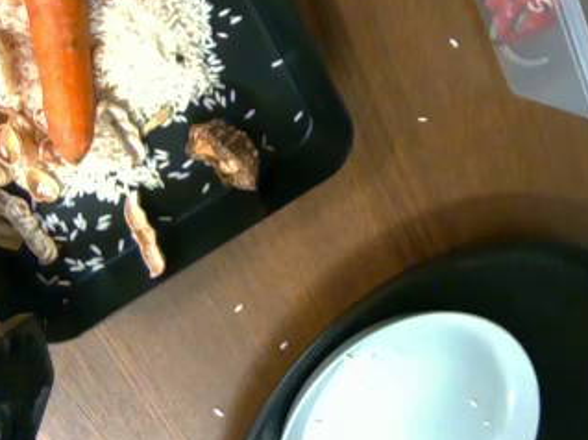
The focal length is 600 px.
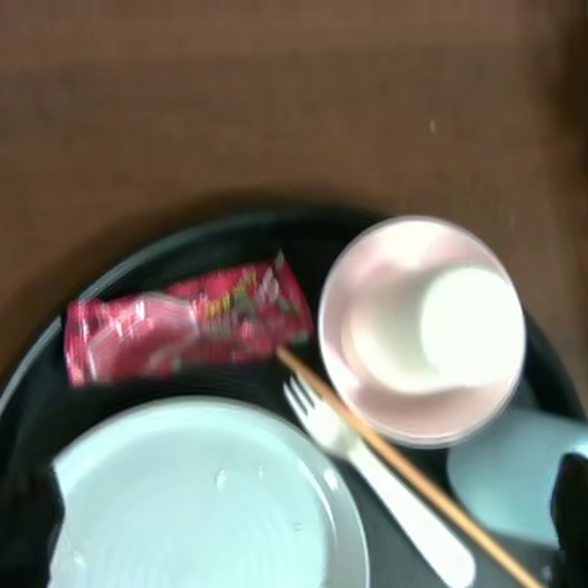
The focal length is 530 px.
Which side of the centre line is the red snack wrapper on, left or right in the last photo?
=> left
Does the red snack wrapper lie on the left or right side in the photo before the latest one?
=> right
